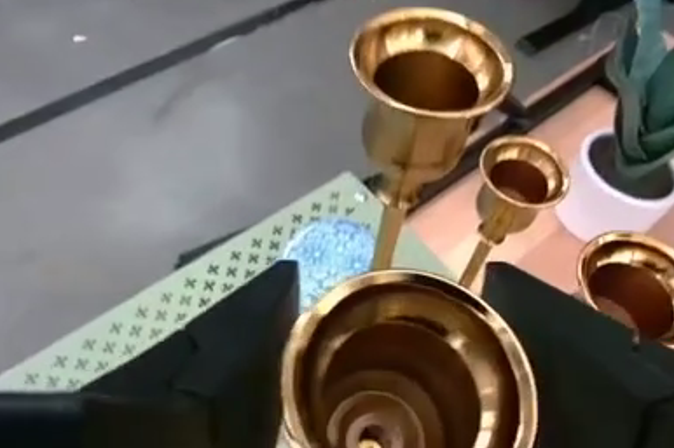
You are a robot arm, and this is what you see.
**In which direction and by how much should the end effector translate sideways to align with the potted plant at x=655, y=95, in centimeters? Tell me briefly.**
From here, 24.8 cm right.

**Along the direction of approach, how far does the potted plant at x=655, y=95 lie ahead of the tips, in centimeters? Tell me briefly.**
About 36.0 cm along the axis.

